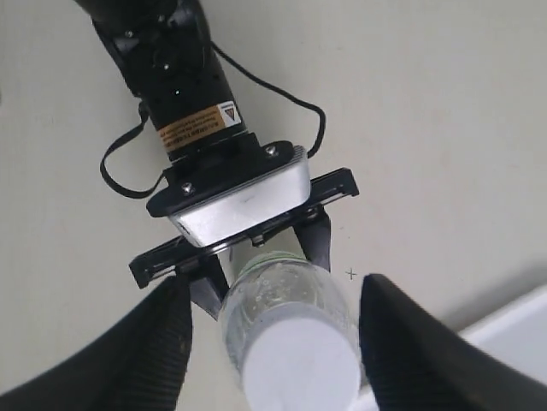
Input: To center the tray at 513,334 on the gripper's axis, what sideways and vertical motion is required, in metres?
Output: The gripper should go 0.211 m to the right and 0.176 m down.
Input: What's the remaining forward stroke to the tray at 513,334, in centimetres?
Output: It's 20.0 cm.
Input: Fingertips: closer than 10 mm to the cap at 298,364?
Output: no
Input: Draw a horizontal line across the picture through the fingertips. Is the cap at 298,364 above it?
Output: No.
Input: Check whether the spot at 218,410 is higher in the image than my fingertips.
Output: No.
